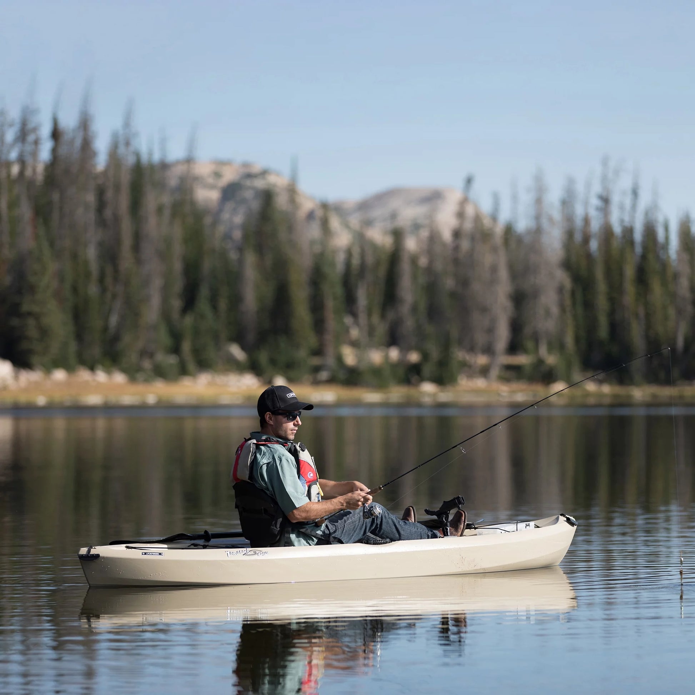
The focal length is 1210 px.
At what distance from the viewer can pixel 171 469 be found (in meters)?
28.3

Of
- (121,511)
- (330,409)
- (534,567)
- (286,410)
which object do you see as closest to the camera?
(286,410)

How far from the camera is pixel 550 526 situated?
524 inches

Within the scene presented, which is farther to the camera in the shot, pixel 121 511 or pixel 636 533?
pixel 121 511

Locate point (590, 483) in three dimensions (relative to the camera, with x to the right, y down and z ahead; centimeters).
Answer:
(491, 274, 2448)

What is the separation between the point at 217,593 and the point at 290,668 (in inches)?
125

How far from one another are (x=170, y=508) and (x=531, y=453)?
15676 mm

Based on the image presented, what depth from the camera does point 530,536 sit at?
13094 mm

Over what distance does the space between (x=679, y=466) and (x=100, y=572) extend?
18.4 metres

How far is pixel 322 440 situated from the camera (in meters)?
38.9

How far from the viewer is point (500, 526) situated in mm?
13719

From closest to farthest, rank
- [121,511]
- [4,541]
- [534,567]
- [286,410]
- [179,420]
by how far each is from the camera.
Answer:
[286,410]
[534,567]
[4,541]
[121,511]
[179,420]

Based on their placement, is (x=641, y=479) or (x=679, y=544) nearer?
(x=679, y=544)

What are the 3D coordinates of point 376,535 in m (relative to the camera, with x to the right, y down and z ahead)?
(0.29, 1.92, 12.33)

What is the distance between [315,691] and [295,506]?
3.37m

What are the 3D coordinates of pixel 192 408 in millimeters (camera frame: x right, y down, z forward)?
(-9415, 3681, 73750)

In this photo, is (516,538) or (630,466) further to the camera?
(630,466)

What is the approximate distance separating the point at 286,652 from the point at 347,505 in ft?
7.77

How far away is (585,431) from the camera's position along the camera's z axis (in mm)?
44406

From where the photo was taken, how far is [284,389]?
37.5ft

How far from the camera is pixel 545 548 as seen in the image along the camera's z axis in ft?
43.3

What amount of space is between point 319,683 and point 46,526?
10.5 m

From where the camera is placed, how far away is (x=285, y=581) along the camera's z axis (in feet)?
39.7
